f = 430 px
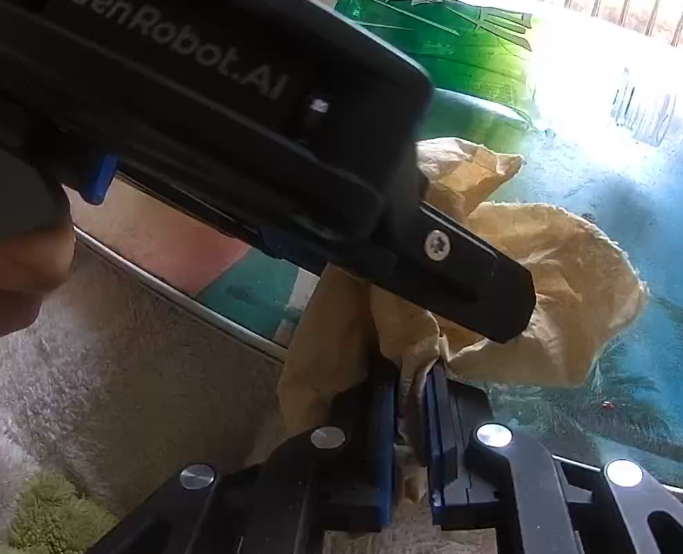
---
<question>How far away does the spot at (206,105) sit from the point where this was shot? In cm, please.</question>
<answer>5.0</answer>
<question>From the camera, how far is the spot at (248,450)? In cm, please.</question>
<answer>13.5</answer>
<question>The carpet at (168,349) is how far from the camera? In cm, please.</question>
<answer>16.1</answer>
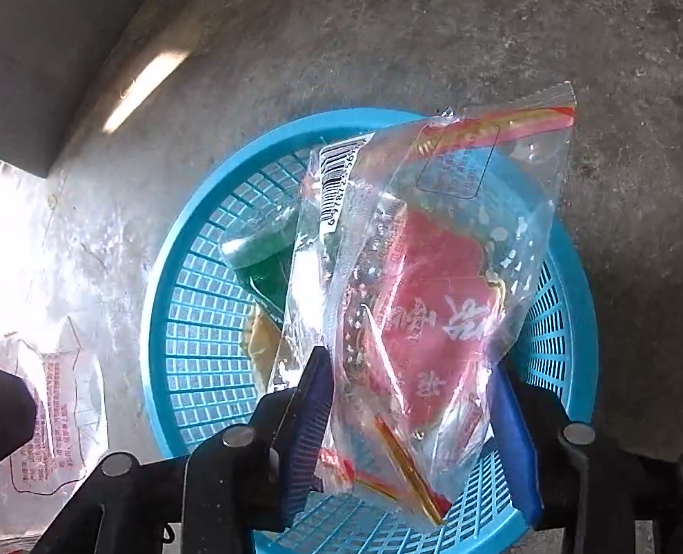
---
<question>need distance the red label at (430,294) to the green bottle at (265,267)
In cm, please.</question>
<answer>12.1</answer>
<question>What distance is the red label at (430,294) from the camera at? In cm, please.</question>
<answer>11.8</answer>
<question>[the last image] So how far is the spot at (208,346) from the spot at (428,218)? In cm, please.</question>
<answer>20.0</answer>
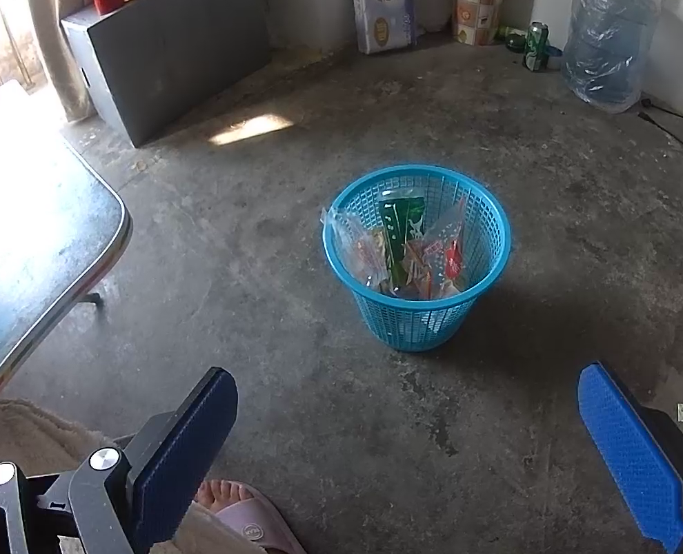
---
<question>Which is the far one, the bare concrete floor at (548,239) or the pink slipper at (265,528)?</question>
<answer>bare concrete floor</answer>
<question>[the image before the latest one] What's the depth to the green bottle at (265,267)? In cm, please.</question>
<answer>22.0</answer>
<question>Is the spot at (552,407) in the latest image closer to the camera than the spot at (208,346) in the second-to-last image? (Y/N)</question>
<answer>N</answer>
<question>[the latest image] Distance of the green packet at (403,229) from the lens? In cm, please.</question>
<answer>58.6</answer>
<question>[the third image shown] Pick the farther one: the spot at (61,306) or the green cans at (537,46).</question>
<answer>green cans at (537,46)</answer>
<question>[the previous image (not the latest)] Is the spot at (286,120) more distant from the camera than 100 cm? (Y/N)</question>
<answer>N</answer>
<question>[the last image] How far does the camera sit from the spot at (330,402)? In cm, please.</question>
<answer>64.2</answer>
